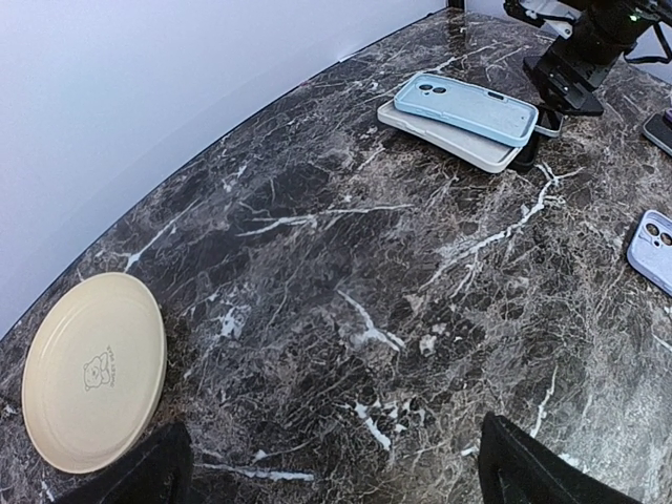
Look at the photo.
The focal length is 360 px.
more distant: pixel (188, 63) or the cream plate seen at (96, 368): pixel (188, 63)
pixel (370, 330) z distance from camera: 26.3 cm
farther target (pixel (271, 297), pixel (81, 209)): pixel (81, 209)
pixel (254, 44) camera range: 44.1 cm
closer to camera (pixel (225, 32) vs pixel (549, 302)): pixel (549, 302)
